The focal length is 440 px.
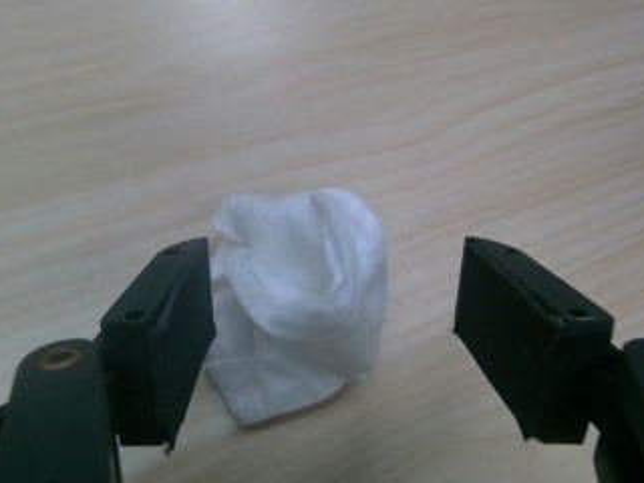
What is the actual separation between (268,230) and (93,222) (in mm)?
62

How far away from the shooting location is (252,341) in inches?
3.89

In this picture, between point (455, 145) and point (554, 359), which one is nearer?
point (554, 359)

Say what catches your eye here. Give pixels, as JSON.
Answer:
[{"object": "tissue", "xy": [300, 296]}]

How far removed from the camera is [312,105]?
0.16 m

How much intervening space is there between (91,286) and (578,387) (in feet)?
0.38

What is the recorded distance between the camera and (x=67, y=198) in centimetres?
12.7

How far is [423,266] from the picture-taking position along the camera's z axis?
149 millimetres

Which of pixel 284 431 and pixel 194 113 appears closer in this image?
pixel 284 431

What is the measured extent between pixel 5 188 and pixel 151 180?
4.3 centimetres

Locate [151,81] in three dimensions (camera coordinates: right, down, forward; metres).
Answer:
(-0.061, -0.057, 0.151)

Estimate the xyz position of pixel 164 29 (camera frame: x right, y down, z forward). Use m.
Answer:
(-0.060, -0.081, 0.162)

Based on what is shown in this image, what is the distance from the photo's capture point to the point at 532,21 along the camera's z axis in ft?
0.72

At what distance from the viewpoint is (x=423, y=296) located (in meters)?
0.14

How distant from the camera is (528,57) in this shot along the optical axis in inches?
8.13

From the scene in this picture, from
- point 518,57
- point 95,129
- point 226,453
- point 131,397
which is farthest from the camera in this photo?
point 518,57

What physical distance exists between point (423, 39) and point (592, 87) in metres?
0.08

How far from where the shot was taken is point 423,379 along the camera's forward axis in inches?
5.28
